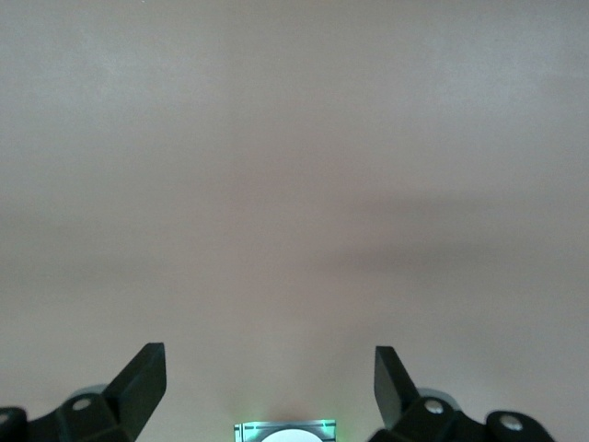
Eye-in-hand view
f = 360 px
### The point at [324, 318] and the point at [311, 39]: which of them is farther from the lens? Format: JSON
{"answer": "point at [324, 318]"}

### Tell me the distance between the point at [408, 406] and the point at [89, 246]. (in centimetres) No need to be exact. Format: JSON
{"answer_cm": 58}

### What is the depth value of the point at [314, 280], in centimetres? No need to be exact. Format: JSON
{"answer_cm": 60}

